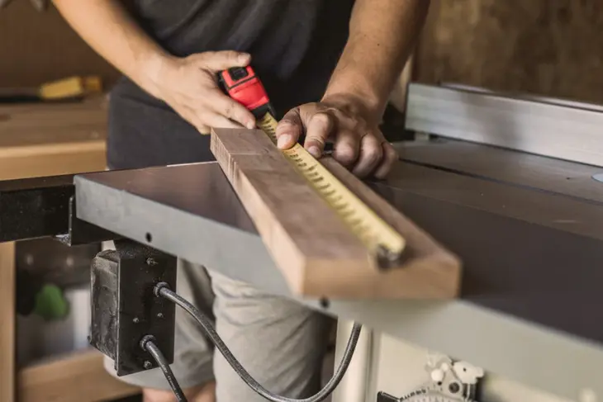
To pick up the black metal bracket seen at (131, 305), how wide is it across (metres)?
Answer: 0.09 metres.
What's the spatial distance between the black metal bracket seen at (131, 305) and the tape measure seen at (317, 172) (metres)?
Answer: 0.27 metres.
How long is the black metal bracket seen at (131, 305) at its longest point (metres)?
Answer: 0.15 metres.
